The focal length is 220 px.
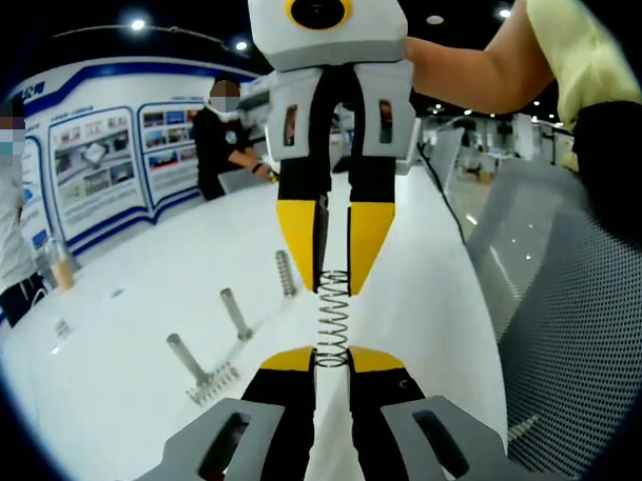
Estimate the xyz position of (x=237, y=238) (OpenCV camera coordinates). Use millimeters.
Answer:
(-195, -5, 497)

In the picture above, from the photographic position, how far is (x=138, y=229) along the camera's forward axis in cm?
160.0

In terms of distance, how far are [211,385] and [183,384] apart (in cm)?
3.3

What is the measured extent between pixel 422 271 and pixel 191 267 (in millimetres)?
403

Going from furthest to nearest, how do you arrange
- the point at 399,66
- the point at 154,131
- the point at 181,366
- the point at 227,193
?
the point at 154,131 → the point at 227,193 → the point at 181,366 → the point at 399,66

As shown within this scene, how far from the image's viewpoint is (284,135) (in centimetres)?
10.9

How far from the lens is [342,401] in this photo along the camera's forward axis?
13.3cm

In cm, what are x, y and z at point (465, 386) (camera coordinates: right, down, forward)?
(11.0, 11.2, 11.7)

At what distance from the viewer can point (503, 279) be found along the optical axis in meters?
0.246

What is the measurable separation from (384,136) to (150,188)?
7.783 feet

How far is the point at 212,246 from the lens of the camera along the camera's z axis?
474 millimetres

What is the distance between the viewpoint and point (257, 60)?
8.917ft

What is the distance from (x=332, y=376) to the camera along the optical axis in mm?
156

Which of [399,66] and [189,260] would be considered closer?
[399,66]

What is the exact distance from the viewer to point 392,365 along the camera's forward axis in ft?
0.264

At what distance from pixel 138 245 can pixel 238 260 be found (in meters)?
0.559

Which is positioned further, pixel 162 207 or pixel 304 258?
pixel 162 207

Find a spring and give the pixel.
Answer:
[331, 315]
